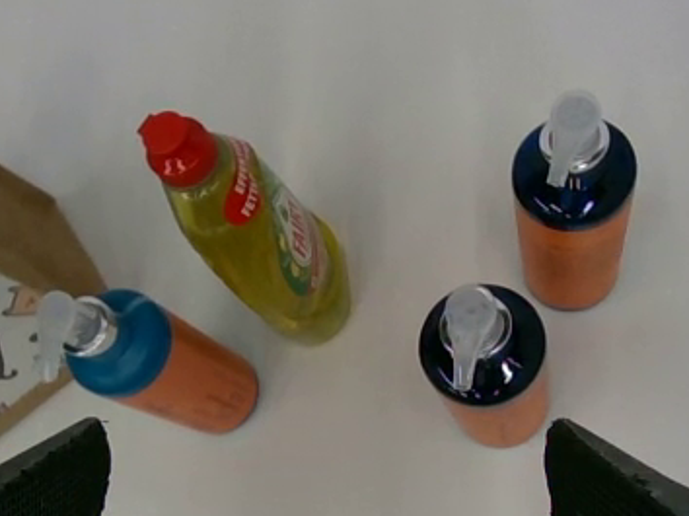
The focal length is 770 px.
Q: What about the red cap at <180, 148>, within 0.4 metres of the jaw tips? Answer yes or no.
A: yes
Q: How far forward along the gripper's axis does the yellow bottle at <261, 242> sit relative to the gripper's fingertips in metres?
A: 0.194 metres
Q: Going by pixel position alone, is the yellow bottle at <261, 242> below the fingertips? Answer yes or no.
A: no
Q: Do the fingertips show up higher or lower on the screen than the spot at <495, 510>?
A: higher
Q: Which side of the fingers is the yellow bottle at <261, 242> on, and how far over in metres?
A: left: 0.035 metres
